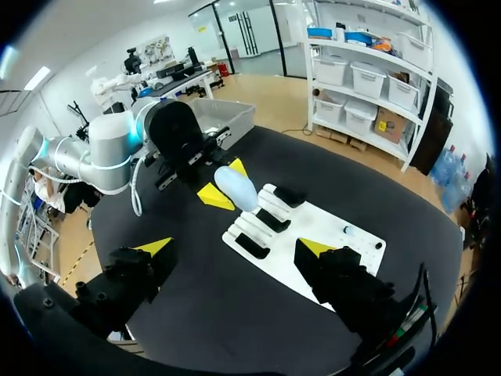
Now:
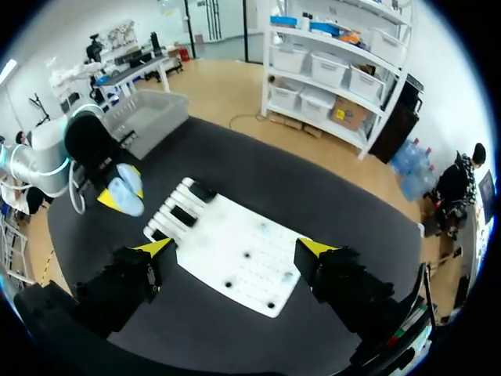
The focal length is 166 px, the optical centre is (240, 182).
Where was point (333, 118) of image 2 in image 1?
[376, 130]
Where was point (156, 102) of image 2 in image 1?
[216, 111]
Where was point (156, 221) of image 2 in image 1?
[238, 226]
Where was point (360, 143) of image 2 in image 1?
[402, 155]
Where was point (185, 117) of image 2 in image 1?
[251, 126]
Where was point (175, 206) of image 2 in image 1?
[261, 210]
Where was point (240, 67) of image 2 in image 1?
[280, 82]
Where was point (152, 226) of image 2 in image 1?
[232, 231]
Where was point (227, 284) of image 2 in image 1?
hidden
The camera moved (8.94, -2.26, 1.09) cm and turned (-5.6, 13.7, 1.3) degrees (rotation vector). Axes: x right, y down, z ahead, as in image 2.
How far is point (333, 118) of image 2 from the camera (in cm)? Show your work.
Same point in image 1: (376, 130)
Lens distortion: too large to triangulate
Estimated depth ≈ 136.3 cm
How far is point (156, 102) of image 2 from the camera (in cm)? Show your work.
Same point in image 1: (216, 111)
Lens distortion: too large to triangulate
Estimated depth ≈ 53.2 cm
